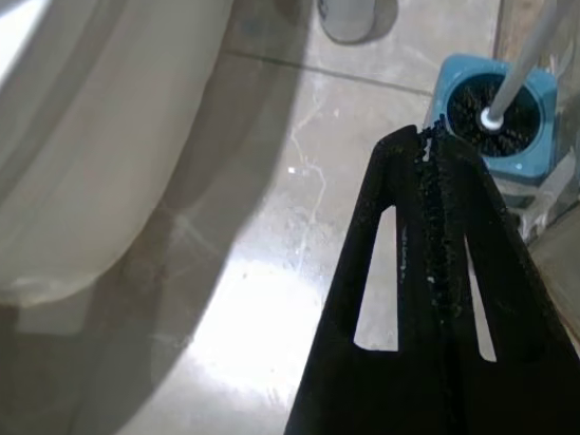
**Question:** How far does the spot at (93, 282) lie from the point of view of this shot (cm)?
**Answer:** 68.2cm

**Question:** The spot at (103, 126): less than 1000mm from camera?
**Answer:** yes

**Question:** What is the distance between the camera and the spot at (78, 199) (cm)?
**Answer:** 57.9cm

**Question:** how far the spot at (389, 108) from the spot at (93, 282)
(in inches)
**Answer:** 13.7in

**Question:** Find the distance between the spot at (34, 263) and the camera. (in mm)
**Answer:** 572mm

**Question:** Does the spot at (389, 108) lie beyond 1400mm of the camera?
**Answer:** no

